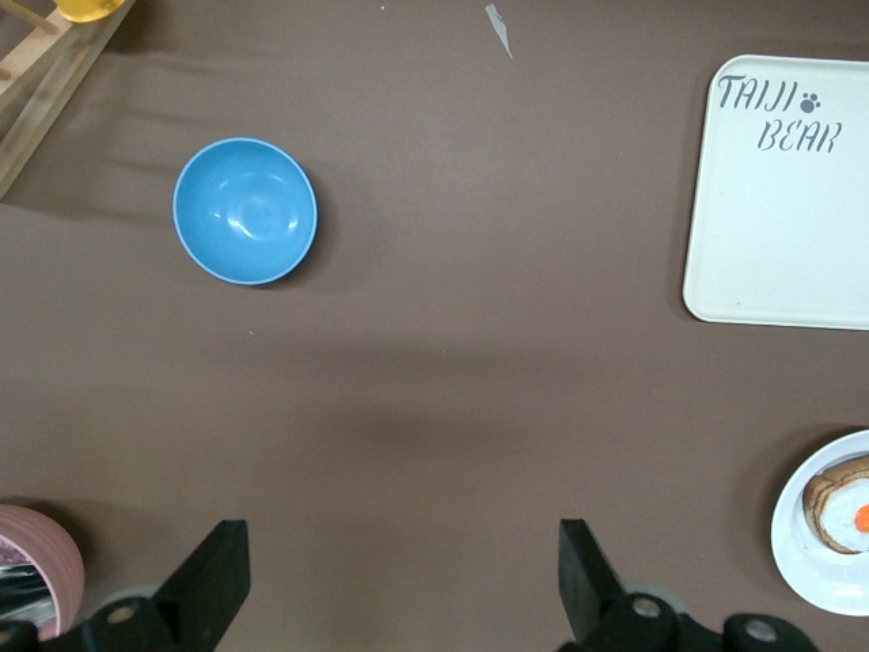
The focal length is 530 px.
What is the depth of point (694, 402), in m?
0.58
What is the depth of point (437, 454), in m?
0.59
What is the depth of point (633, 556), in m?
0.61
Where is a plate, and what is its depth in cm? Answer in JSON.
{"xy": [780, 224], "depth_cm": 54.6}
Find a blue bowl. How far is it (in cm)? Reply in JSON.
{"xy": [242, 204], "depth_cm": 52.4}
